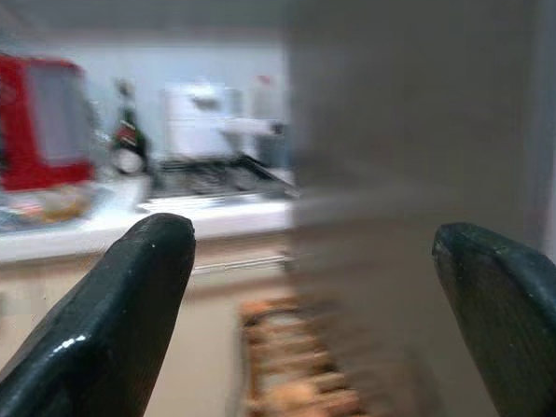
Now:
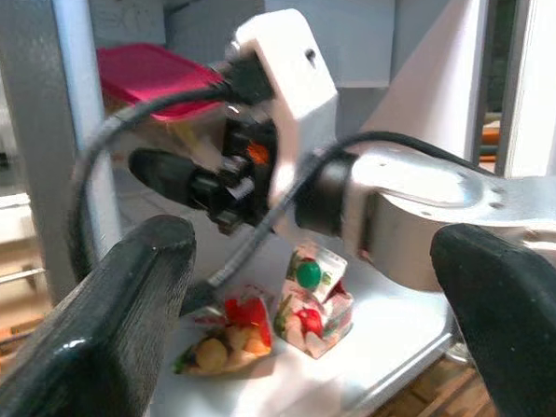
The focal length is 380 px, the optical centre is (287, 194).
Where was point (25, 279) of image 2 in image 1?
[280, 264]
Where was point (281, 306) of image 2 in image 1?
hidden
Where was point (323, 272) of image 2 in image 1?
out of view
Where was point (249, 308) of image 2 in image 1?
hidden
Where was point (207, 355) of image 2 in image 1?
hidden
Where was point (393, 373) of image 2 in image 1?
out of view
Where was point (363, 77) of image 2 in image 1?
out of view
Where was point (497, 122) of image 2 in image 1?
out of view
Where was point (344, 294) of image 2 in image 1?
out of view
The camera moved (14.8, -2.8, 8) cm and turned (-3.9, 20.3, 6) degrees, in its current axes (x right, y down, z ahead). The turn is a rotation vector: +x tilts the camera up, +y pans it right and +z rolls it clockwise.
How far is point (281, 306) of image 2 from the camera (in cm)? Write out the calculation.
In image 1: hidden, so can't triangulate
Estimated depth ≈ 42.1 cm
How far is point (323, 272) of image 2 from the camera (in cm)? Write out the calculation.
In image 1: out of view, so can't triangulate
Estimated depth ≈ 39.1 cm
